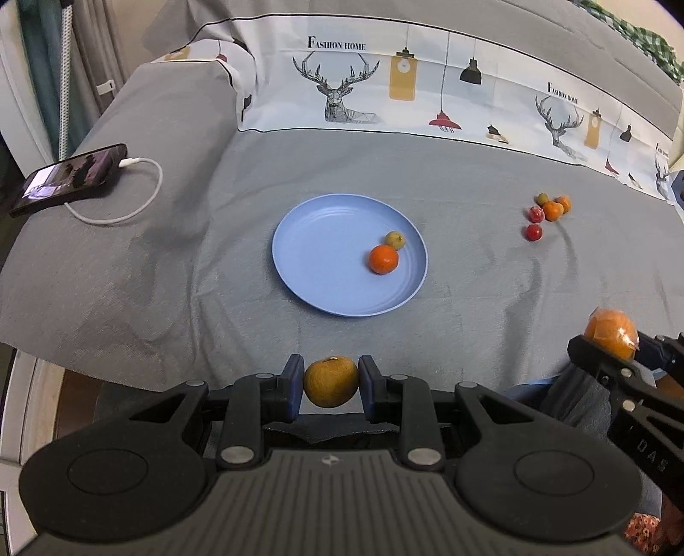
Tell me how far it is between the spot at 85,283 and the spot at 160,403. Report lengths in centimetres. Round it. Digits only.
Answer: 21
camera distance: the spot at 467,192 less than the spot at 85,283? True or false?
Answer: false
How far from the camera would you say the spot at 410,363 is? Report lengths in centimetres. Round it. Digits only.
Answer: 35
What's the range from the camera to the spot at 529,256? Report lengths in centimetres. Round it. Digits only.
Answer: 44
